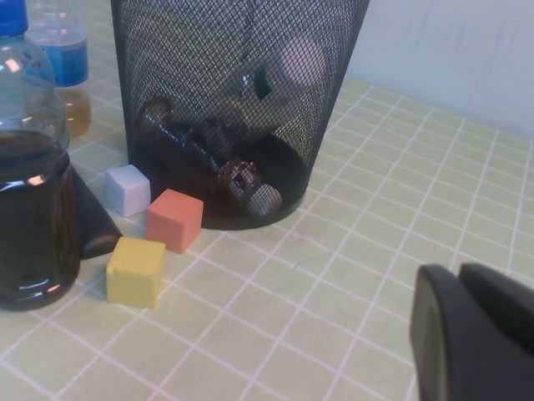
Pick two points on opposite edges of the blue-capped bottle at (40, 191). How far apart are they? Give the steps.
Actual span ≈ 18.2 cm
Opposite edges: (40, 48), (40, 307)
Span in pixels = 307 - 48 = 259 px
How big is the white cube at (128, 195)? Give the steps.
Actual span ≈ 4.6 cm
Opposite edges: (122, 166), (133, 214)
Span in pixels = sqrt((133 - 122)^2 + (214 - 166)^2) = 49 px
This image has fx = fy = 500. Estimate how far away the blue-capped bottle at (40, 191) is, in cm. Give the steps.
Distance from the camera = focal length * actual span / span in pixels = 500 * 18.2 / 259 = 35.1 cm
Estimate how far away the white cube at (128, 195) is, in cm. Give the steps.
Distance from the camera = focal length * actual span / span in pixels = 500 * 4.6 / 49 = 46.9 cm
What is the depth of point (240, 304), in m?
0.41
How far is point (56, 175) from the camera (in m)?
0.33
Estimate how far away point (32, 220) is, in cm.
32.8
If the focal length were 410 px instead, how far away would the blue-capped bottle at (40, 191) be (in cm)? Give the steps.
Distance from the camera = focal length * actual span / span in pixels = 410 * 18.2 / 259 = 28.8 cm
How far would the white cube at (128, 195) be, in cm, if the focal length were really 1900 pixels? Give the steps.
Distance from the camera = focal length * actual span / span in pixels = 1900 * 4.6 / 49 = 178.4 cm
